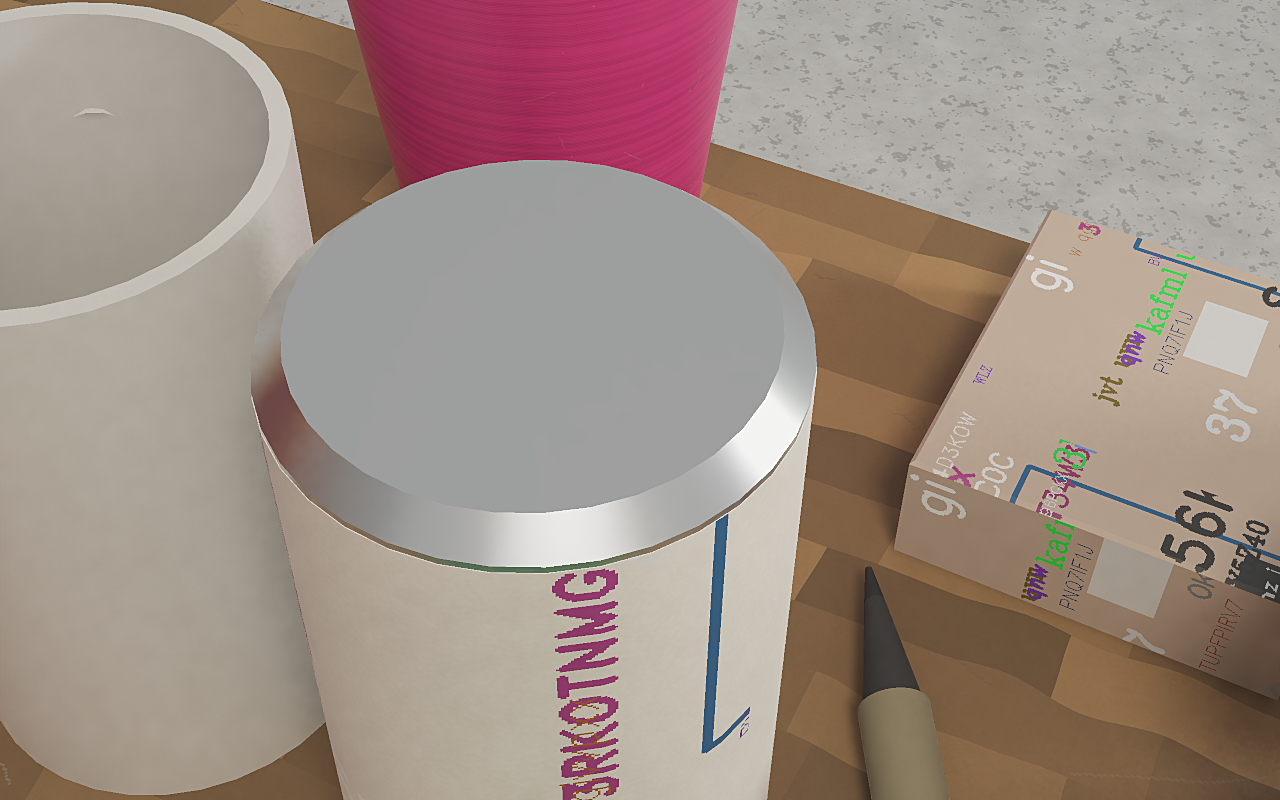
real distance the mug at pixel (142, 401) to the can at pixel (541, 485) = 73 mm.
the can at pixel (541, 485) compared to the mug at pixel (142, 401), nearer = The can.
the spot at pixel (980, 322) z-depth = 375 mm.
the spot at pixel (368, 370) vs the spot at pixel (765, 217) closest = The spot at pixel (368, 370).
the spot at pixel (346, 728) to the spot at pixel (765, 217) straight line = 204 mm.
